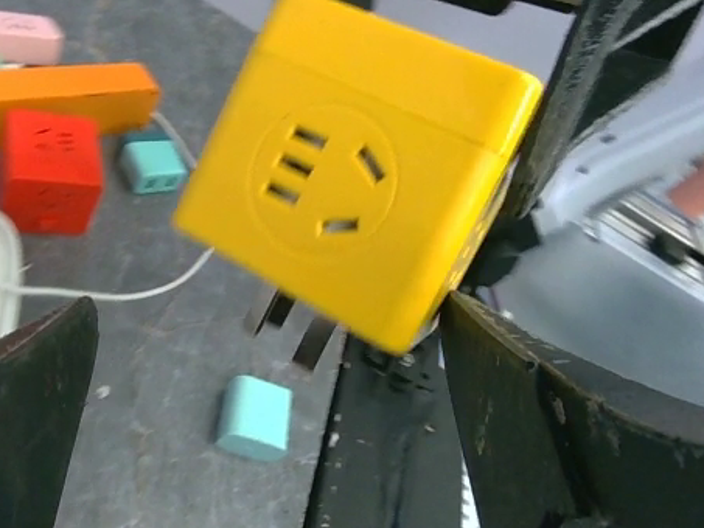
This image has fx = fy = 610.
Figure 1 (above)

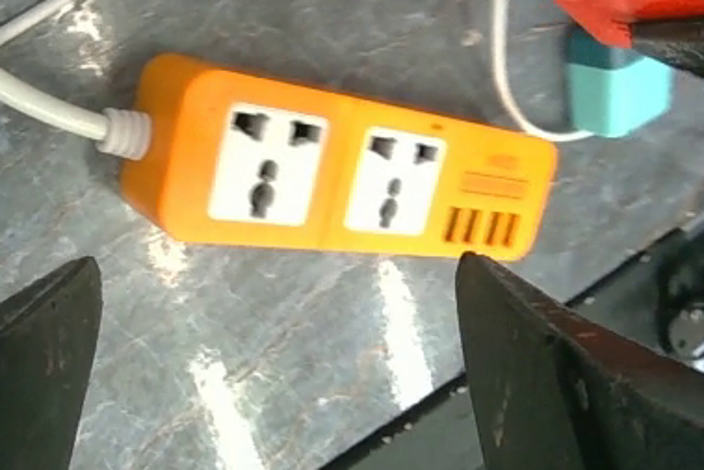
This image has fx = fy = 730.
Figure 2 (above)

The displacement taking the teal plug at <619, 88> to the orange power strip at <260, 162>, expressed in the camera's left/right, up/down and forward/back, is 14.3 cm to the left, 3.3 cm down and 8.8 cm back.
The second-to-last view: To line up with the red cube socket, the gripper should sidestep left.
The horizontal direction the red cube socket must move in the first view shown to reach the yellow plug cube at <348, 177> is right.
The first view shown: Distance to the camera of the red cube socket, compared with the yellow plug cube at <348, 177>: farther.
